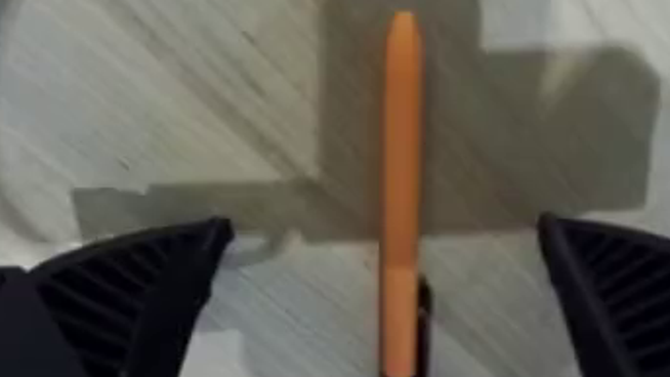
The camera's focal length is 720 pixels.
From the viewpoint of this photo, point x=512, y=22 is 0.182 m away.
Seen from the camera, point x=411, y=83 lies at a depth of 0.183 m.
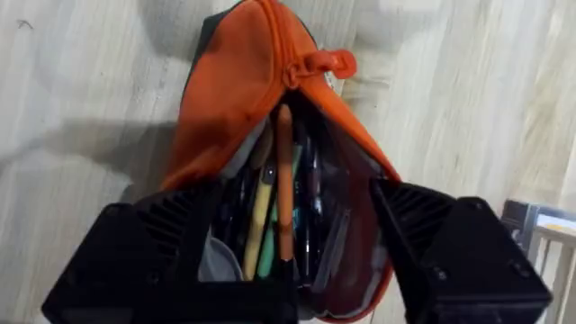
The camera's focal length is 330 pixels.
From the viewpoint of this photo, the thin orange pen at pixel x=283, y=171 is 0.216 m away.
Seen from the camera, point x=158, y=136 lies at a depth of 0.236 m.
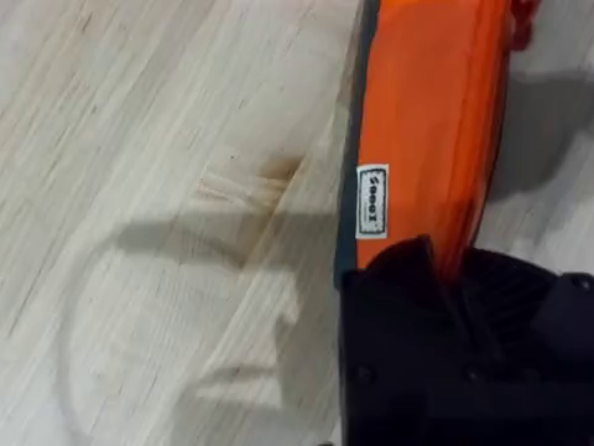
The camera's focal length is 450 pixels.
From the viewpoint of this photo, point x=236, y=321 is 0.261 m away.
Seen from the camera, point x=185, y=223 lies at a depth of 0.265 m.
